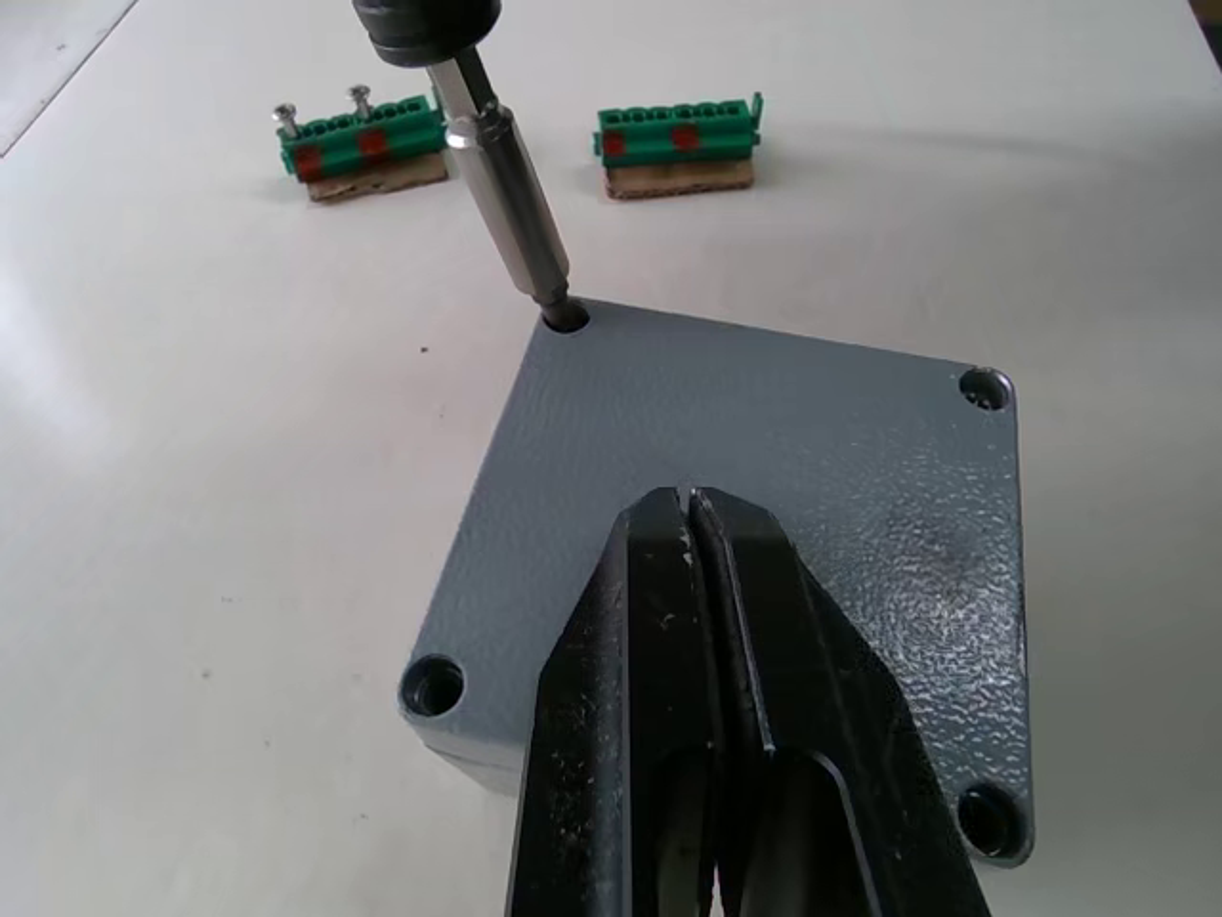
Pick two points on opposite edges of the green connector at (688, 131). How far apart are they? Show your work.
True size ≈ 4.9 cm
Edge pixels: (593, 143), (758, 124)
Apparent size = √((758 - 593)² + (143 - 124)²) = 166 px
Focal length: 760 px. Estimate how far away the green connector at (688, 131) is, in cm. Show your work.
Depth = focal length × true size / apparent size = 760 × 4.9 / 166 = 22.4 cm
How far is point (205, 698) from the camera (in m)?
0.15
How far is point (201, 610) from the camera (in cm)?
16.3
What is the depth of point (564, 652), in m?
0.07
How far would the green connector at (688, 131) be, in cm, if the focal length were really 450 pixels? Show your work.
Depth = focal length × true size / apparent size = 450 × 4.9 / 166 = 13.3 cm
